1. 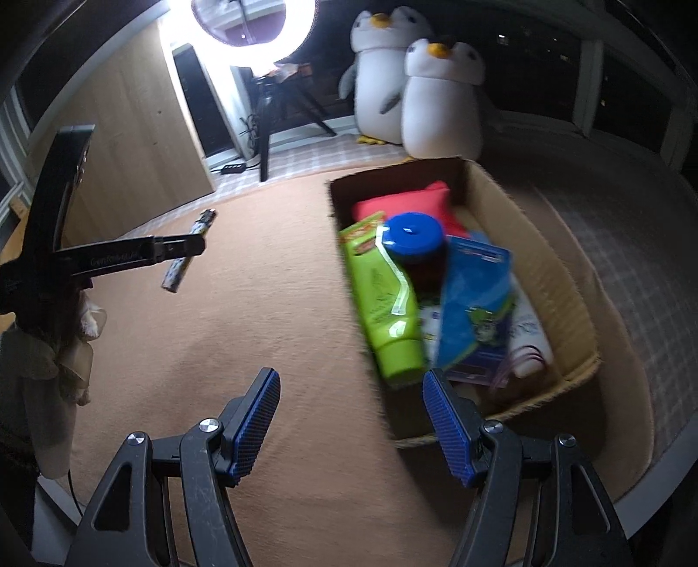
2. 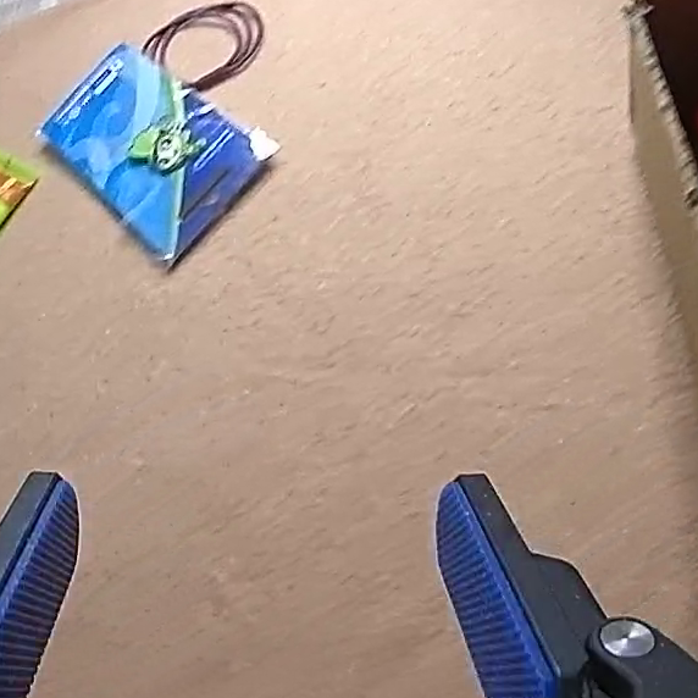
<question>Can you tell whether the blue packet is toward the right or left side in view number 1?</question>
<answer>Right.</answer>
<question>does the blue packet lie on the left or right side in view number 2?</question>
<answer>Left.</answer>
